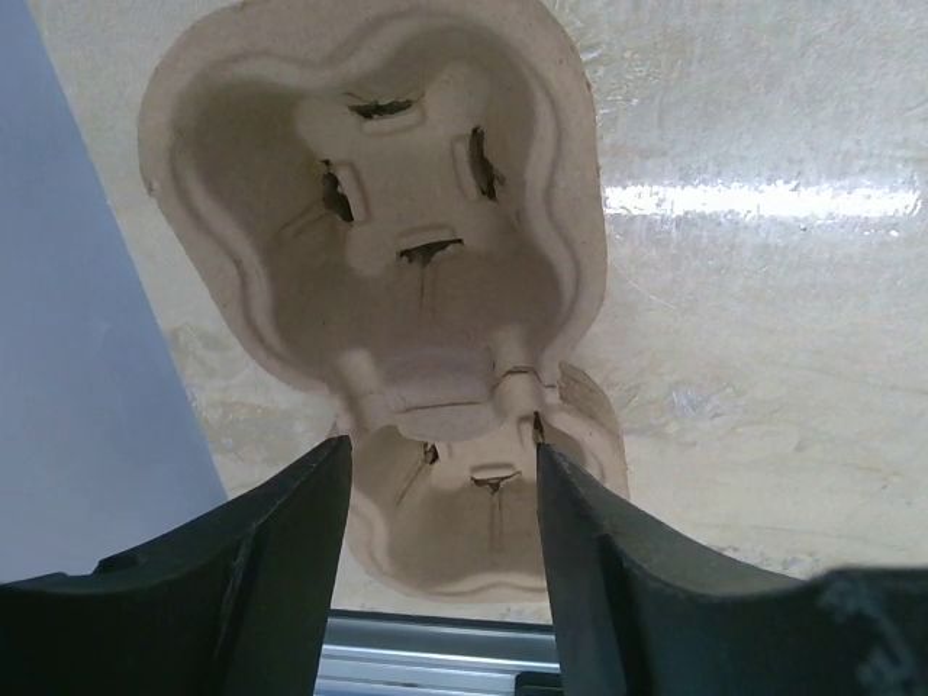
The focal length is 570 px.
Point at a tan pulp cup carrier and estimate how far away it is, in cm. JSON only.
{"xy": [371, 170], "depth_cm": 17.0}
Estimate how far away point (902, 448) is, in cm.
24.6
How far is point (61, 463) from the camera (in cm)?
26.3
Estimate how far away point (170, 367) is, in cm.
26.8
